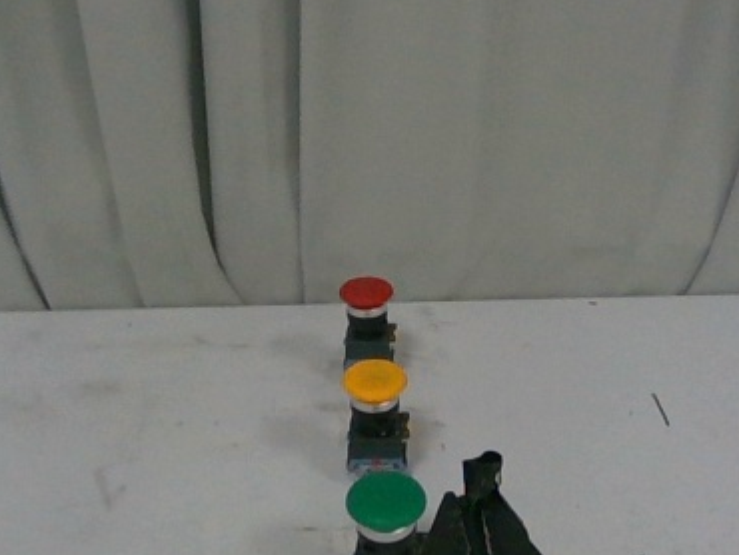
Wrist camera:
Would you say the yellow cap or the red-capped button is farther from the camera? red-capped button
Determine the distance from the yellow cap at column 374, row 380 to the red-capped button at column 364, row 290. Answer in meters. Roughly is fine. 0.11
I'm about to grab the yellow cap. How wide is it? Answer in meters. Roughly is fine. 0.04
